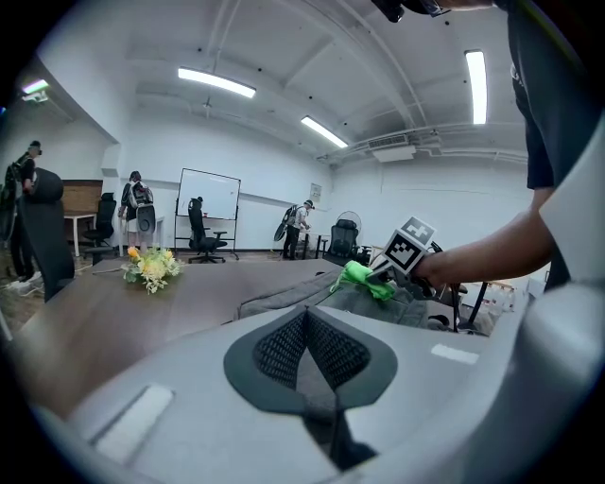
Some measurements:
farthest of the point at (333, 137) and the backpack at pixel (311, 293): The point at (333, 137).
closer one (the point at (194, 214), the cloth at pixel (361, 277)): The cloth at pixel (361, 277).
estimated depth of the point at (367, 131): 2.71 metres.
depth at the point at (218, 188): 2.49 metres.
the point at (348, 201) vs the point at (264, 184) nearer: The point at (264, 184).
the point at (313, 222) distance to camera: 4.38 metres.
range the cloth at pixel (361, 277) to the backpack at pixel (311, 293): 0.14 metres.
